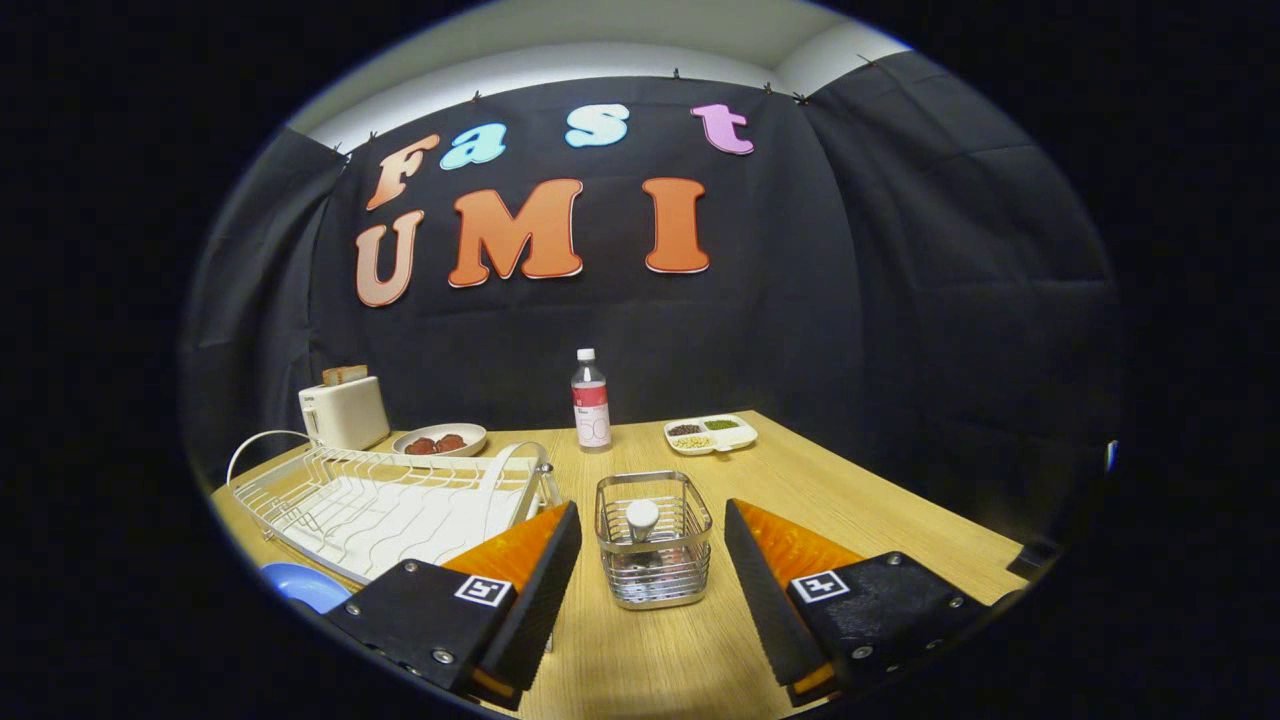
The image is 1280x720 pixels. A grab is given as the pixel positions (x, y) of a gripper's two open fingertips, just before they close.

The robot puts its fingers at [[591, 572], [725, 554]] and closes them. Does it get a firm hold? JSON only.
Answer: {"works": true}

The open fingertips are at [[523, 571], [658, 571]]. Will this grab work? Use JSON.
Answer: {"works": false, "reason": "finger_hits_object"}

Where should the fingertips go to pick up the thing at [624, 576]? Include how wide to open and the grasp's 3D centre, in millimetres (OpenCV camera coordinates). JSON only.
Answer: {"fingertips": [[592, 541], [713, 532]], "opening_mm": 87, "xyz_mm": [2, 134, 204]}

